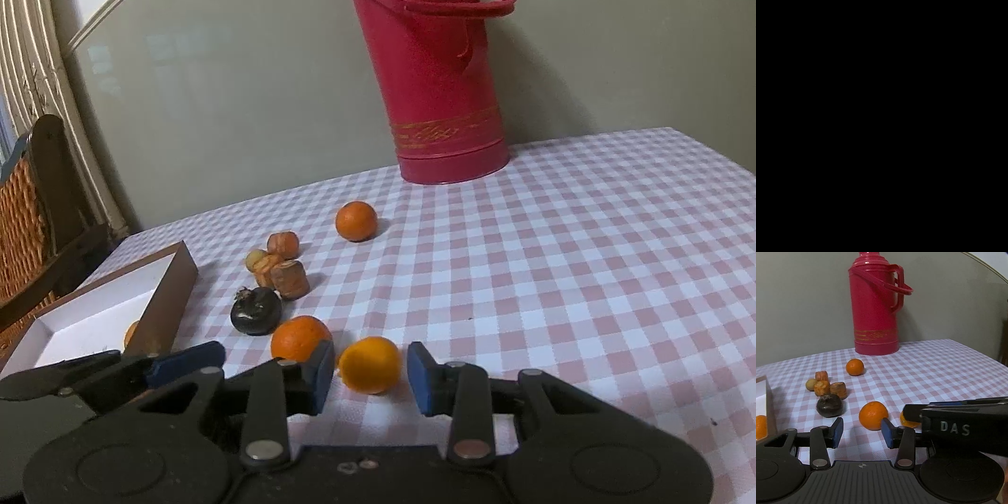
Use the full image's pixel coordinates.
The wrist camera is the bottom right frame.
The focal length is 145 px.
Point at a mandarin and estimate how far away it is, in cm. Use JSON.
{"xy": [873, 415], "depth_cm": 17.6}
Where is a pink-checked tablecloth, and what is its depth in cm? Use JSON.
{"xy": [930, 376], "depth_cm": 30.3}
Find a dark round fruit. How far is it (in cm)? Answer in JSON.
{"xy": [829, 405], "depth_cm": 21.0}
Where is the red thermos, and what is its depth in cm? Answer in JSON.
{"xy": [874, 307], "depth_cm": 37.3}
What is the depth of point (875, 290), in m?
0.34
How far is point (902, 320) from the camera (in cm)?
53.9
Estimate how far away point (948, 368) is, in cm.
32.9
